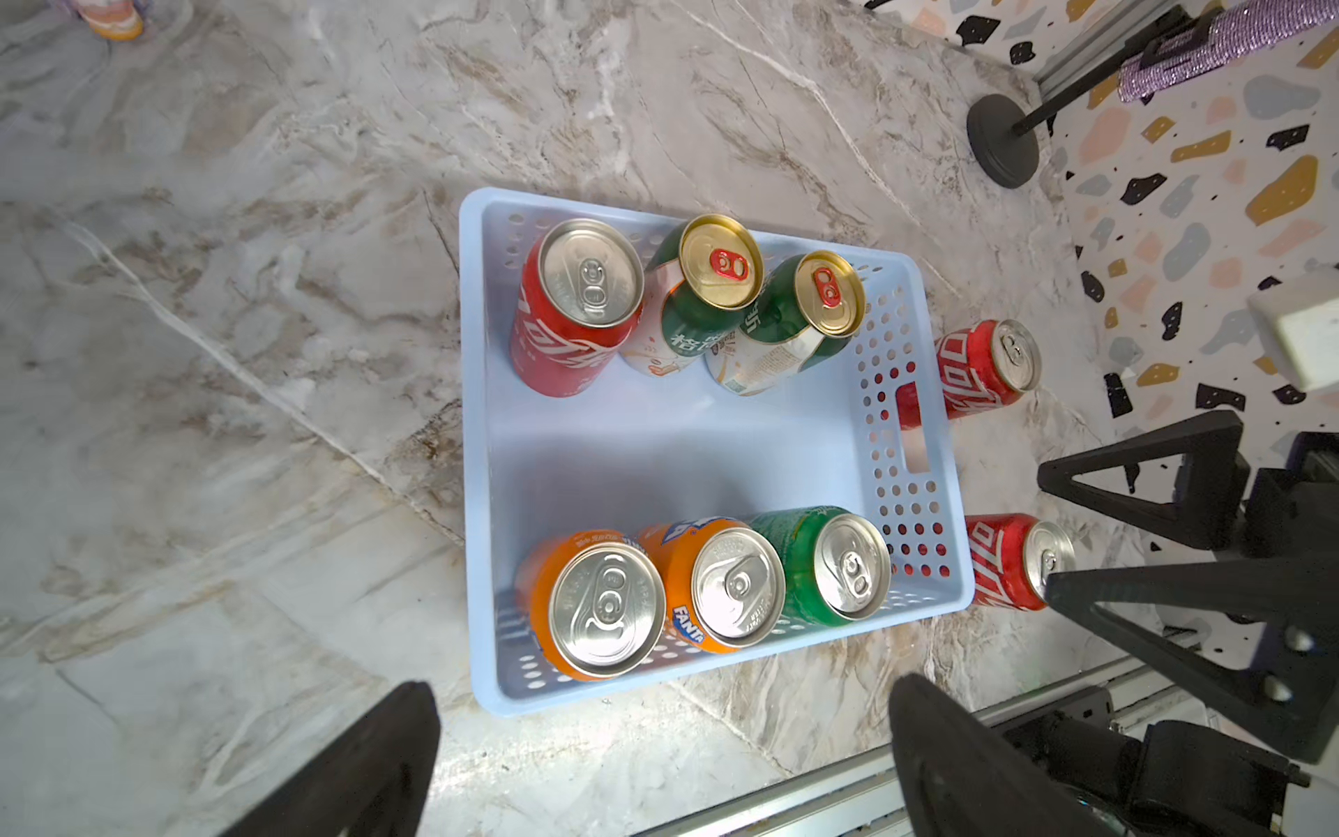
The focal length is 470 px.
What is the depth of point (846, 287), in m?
0.291
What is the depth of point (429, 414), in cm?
29.9
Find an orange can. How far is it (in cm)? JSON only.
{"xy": [718, 562], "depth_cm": 23.0}
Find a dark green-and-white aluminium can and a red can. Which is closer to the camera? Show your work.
Dark green-and-white aluminium can: at (802, 321), depth ≈ 27.6 cm
Red can: at (583, 283), depth ≈ 22.9 cm
Depths: 22.9 < 27.6
Answer: red can
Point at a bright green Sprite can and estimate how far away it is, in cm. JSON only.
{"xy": [830, 545], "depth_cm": 25.8}
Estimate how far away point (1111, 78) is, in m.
0.630
